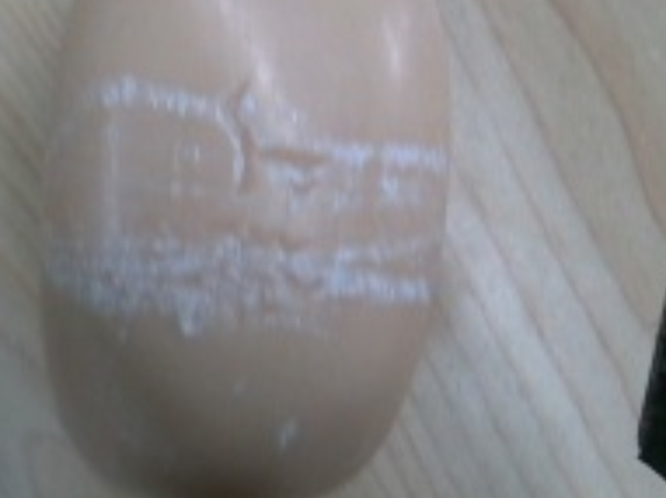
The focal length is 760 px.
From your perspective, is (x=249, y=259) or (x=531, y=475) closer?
(x=249, y=259)

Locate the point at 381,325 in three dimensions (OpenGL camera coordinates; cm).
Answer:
(0.6, -1.1, -10.5)

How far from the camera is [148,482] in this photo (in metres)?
0.10

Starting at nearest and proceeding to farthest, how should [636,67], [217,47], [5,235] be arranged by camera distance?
[217,47]
[5,235]
[636,67]

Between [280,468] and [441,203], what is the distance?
0.144ft

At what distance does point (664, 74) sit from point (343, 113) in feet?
0.23

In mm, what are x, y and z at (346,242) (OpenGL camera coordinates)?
(2, 1, -101)

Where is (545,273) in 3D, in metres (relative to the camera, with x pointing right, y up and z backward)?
(0.036, -0.004, -0.137)

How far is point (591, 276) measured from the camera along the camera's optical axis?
0.14m

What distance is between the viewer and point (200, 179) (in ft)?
0.31

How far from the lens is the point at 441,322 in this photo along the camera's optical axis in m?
0.13

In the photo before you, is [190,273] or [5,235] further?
[5,235]

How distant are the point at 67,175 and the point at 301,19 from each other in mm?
36

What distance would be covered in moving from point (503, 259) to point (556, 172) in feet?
0.06

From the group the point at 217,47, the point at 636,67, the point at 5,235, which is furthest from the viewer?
the point at 636,67

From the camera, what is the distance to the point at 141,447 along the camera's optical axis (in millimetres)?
102

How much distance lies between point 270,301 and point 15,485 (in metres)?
0.06

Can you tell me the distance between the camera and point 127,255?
9.5cm

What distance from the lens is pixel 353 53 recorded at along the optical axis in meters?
0.10

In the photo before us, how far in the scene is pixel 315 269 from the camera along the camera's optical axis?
0.10 metres

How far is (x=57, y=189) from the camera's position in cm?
9.7

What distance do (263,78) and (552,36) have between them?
0.06 metres
